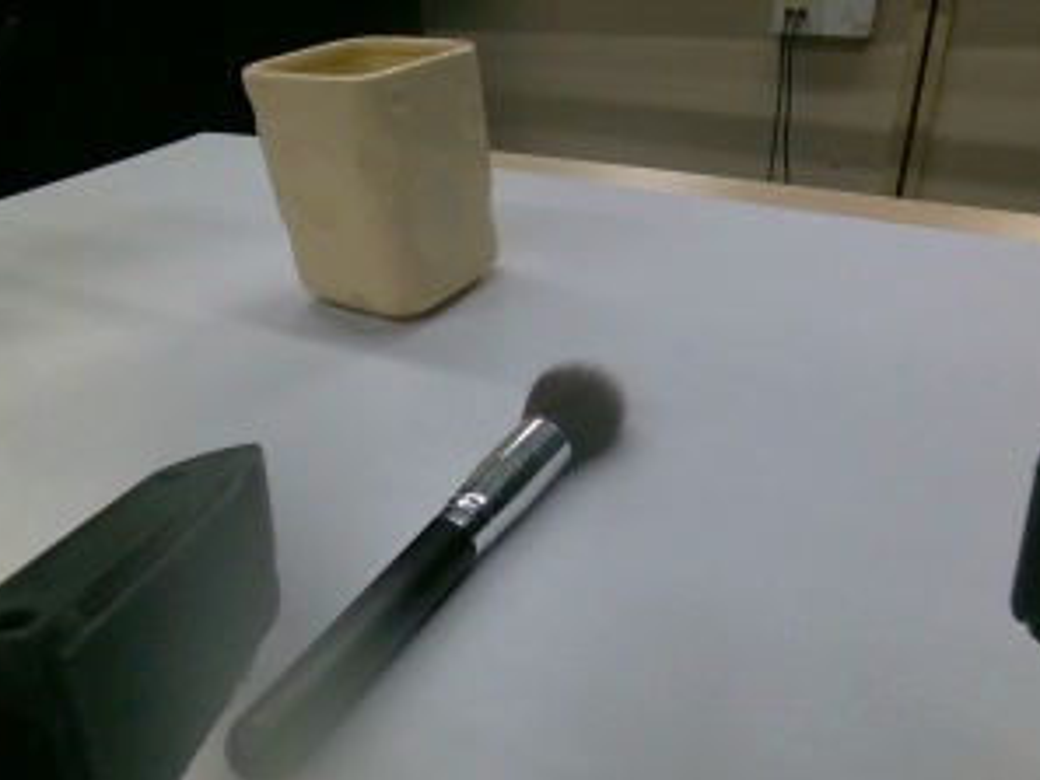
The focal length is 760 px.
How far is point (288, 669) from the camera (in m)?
0.186
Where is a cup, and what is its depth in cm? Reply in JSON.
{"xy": [369, 113], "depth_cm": 29.6}
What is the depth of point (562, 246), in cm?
41.7
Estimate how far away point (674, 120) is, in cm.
156.1
